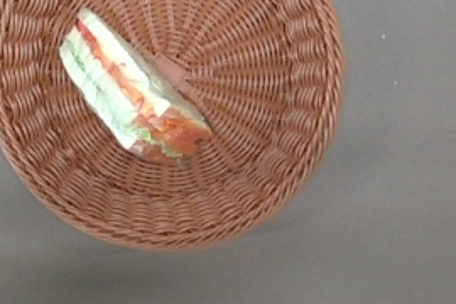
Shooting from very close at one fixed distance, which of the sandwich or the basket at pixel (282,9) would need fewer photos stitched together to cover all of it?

the sandwich

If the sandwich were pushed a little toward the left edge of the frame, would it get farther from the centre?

yes

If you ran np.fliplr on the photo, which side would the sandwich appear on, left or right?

right

